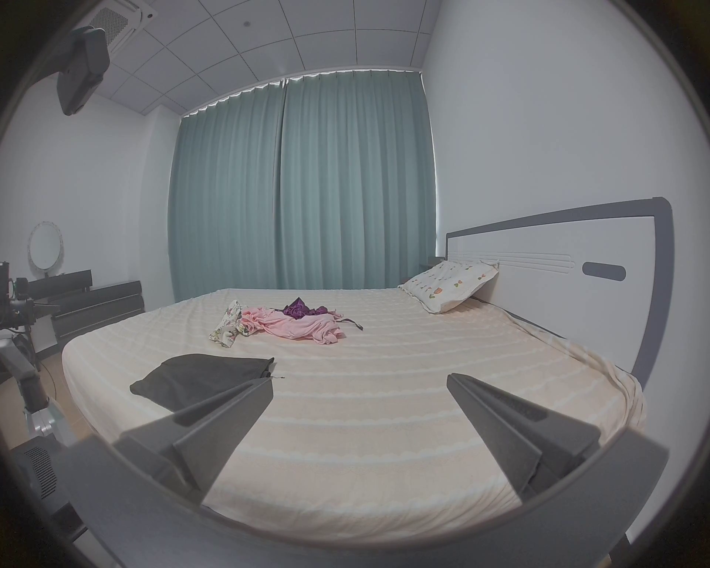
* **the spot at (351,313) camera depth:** 93.5 cm
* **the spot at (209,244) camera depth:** 190.9 cm
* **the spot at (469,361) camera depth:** 46.0 cm
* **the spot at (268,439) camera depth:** 24.9 cm
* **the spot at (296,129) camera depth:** 165.8 cm
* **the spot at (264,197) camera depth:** 179.5 cm
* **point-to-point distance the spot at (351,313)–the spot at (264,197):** 164.6 cm
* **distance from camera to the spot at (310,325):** 65.4 cm
